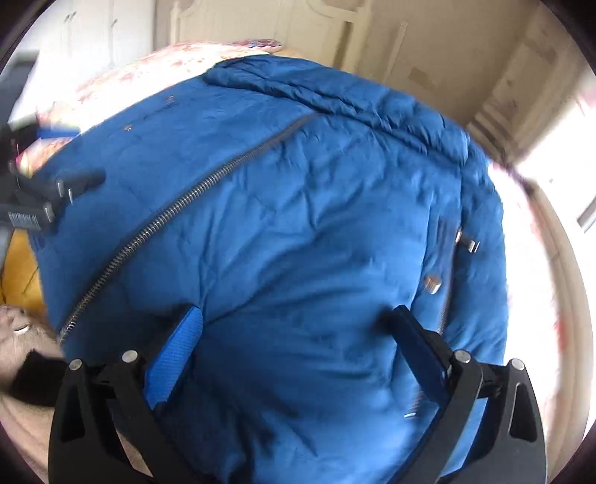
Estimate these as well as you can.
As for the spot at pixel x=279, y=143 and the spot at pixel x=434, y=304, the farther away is the spot at pixel x=279, y=143.
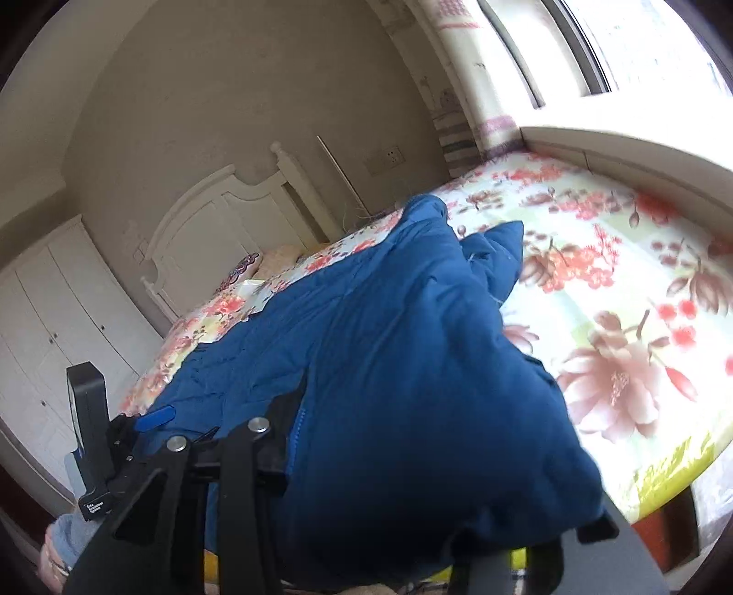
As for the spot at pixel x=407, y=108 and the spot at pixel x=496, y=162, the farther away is the spot at pixel x=407, y=108.
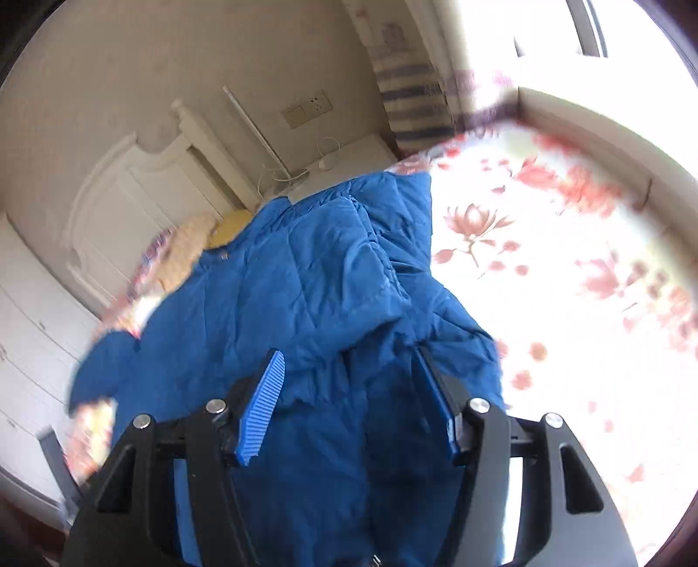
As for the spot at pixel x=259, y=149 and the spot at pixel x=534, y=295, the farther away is the spot at pixel x=259, y=149.
